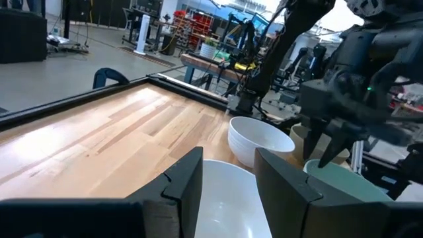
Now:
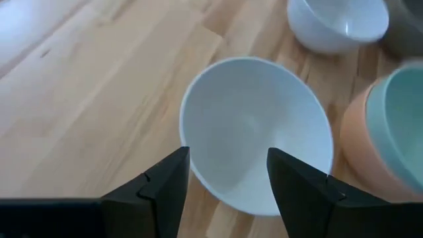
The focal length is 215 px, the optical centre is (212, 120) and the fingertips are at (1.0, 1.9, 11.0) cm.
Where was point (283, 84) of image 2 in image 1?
[238, 179]
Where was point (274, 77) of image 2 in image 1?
[231, 174]
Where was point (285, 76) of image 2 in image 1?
[239, 172]
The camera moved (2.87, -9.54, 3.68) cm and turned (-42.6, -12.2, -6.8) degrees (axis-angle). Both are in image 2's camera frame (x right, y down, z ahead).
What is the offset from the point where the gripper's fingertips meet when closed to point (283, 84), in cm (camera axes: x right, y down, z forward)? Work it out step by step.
Match in image 1: (238, 179)
Lens distortion: small
Corrected for the turn = (238, 179) rotated by (42.6, 12.2, 6.8) degrees = (295, 14)
Shift in y = 14 - 84 = -70 px
Pixels from centre = 14 - 120 = -106 px
Depth = (focal length * move down - pixels from centre * move ahead) / shift = (215 * (-9.54) - (-106) * 3.68) / (-70) = (-2051.1 - (-390.08)) / (-70) = -1661.02 / (-70) = 23.7 cm
Right of the camera = (x - centre x) * depth / focal length = (283 - 212) * 23.7 / 215 = 7.8 cm
Down from the camera = (y - centre y) * depth / focal length = (84 - 120) * 23.7 / 215 = -4.0 cm
Offset = (right, down, depth) - fingertips = (7.8, -4.0, 23.7) - (1.0, 1.9, 11.0) = (6.8, -5.9, 12.7) cm
Would the fingertips close on that exact spot? no
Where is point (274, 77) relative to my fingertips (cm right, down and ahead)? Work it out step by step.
Match in image 1: (231, 174)
Lens distortion: small
Corrected for the turn = (231, 174) rotated by (42.6, 12.2, 6.8) degrees = (289, 7)
Shift in y = 7 - 77 = -70 px
Pixels from centre = 7 - 120 = -113 px
Depth = (focal length * move down - pixels from centre * move ahead) / shift = (215 * (-9.54) - (-113) * 3.68) / (-70) = (-2051.1 - (-415.84)) / (-70) = -1635.26 / (-70) = 23.4 cm
Right of the camera = (x - centre x) * depth / focal length = (274 - 212) * 23.4 / 215 = 6.7 cm
Down from the camera = (y - centre y) * depth / focal length = (77 - 120) * 23.4 / 215 = -4.7 cm
Offset = (right, down, depth) - fingertips = (6.7, -4.7, 23.4) - (1.0, 1.9, 11.0) = (5.7, -6.6, 12.4) cm
Would the fingertips close on that exact spot? no
